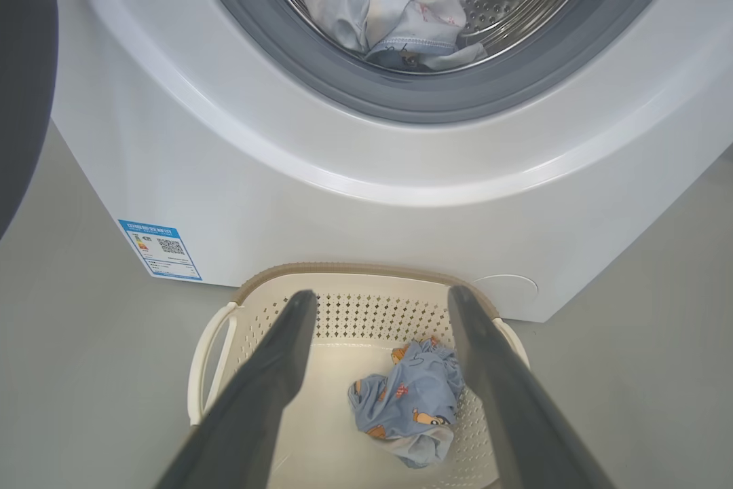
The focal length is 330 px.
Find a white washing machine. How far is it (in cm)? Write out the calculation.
Position in the image: (272, 153)
Edges: (77, 160), (712, 160)
Span in the image = 712 - 77 = 635 px
Physical span: about 56.8 cm
Depth = focal length * physical span / span in the image = 330 * 56.8 / 635 = 29.5 cm
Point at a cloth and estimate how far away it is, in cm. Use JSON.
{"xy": [405, 415], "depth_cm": 33.6}
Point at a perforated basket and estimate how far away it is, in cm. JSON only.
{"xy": [383, 310], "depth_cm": 41.2}
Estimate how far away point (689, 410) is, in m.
0.44
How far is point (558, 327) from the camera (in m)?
0.50
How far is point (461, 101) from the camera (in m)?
0.26
